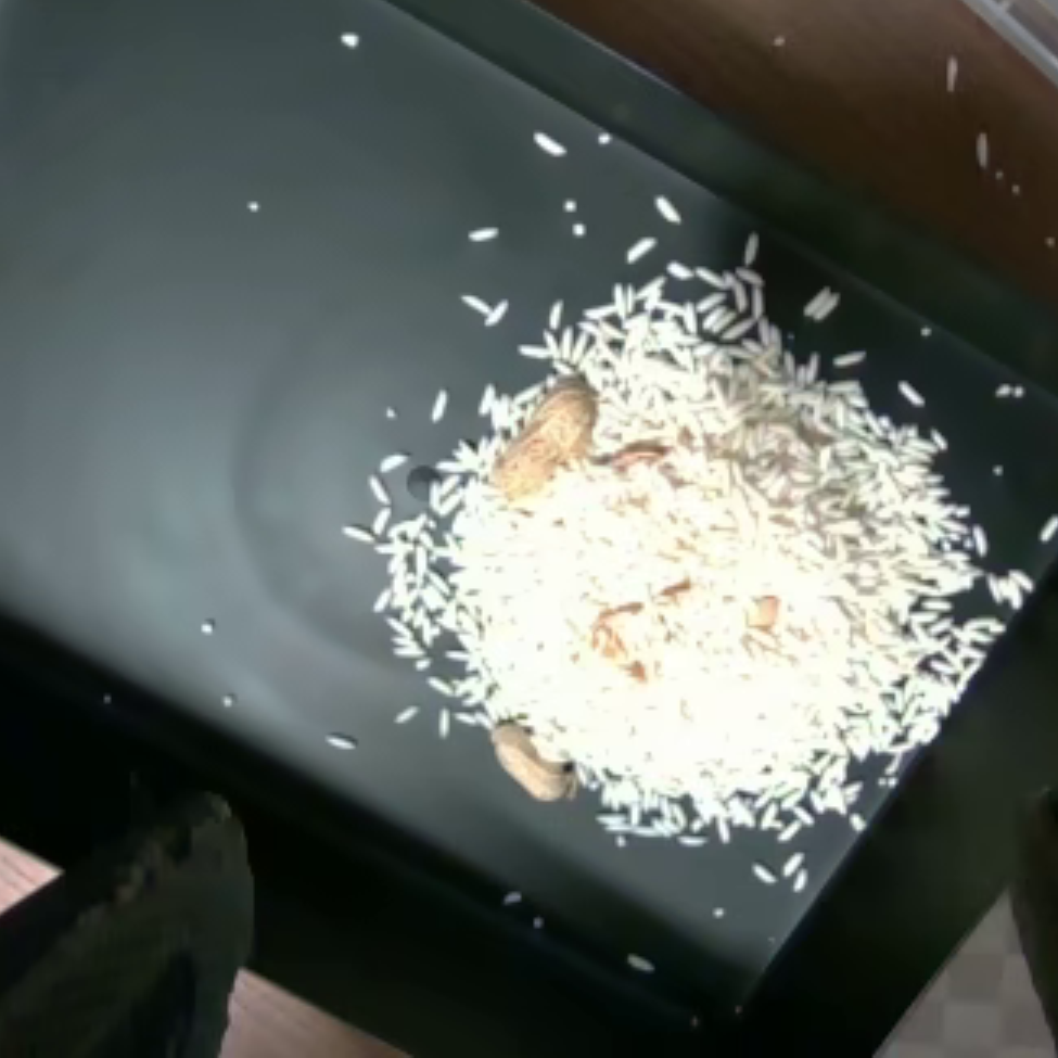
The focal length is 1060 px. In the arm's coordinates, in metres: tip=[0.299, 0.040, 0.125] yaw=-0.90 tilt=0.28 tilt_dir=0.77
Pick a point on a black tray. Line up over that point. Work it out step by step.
Black tray: at (27, 310)
Where the gripper would land: (632, 526)
Offset right in the image ≈ -0.129 m
Offset up in the image ≈ 0.043 m
Image right, in the arm's axes = (cos(yaw), sin(yaw)) = (cos(-0.90), sin(-0.90)) = (0.622, -0.783)
Image up, in the arm's axes = (-sin(yaw), cos(yaw)) = (0.783, 0.622)
Move = offset right × image right + offset up × image up = -0.129 × (0.622, -0.783) + 0.043 × (0.783, 0.622) = (-0.047, 0.128) m
Target = tip + move = (0.299, 0.040) + (-0.047, 0.128) = (0.252, 0.168) m
Length of the move = √((-0.047)² + 0.128²) = 0.136 m
Lined up already (within 0.02 m)? 0.136 ≥ 0.02, so no
